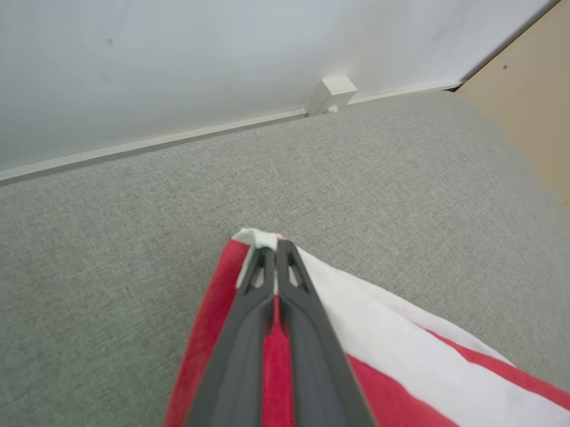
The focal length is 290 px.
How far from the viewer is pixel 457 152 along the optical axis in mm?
328

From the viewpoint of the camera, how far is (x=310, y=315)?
7.4 cm

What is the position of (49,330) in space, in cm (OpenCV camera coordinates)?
(-8.6, 4.3, 9.8)

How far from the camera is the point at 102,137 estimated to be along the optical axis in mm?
407

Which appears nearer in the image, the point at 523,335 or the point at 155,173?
the point at 155,173

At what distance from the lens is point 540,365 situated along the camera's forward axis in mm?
208

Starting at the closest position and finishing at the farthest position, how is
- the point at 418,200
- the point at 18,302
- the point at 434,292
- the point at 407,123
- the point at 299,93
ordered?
1. the point at 18,302
2. the point at 434,292
3. the point at 418,200
4. the point at 407,123
5. the point at 299,93

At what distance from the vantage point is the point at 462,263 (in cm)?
22.4

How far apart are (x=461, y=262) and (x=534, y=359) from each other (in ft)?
0.280

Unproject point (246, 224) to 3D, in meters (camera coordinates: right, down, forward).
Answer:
(-0.021, 0.006, 0.160)

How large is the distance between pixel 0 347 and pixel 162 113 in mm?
412

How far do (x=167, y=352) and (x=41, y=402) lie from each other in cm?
4.3

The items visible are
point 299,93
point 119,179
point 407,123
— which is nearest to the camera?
point 119,179

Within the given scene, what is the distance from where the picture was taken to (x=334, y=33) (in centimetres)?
52.0

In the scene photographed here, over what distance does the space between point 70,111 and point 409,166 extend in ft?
1.267

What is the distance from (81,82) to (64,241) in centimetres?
28.9

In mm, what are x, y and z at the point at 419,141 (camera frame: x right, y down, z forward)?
(135, -72, 302)

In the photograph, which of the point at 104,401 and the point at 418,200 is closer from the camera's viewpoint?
the point at 104,401

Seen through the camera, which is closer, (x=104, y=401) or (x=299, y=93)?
(x=104, y=401)

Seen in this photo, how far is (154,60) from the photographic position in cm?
35.4

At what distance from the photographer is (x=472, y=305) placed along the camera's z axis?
20.3 centimetres

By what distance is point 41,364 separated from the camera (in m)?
0.092
